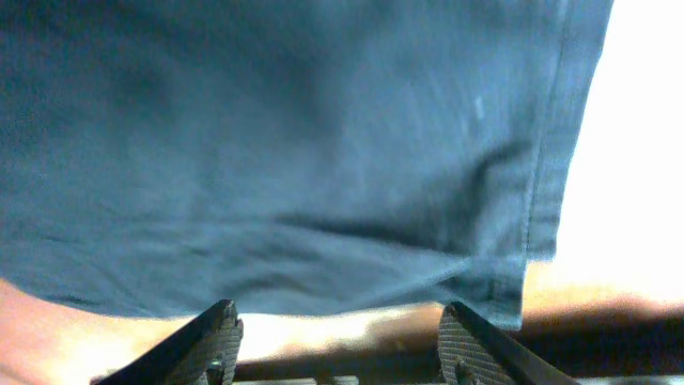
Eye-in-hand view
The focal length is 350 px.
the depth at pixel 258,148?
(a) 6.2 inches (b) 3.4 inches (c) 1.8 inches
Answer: (a) 6.2 inches
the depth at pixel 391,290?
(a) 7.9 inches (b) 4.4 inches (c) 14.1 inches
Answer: (a) 7.9 inches
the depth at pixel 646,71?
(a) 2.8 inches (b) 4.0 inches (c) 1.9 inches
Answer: (b) 4.0 inches
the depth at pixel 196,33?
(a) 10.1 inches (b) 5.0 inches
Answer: (b) 5.0 inches
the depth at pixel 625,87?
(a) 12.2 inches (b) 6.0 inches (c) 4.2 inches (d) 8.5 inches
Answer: (c) 4.2 inches
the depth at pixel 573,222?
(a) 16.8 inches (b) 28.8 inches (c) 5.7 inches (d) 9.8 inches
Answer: (c) 5.7 inches
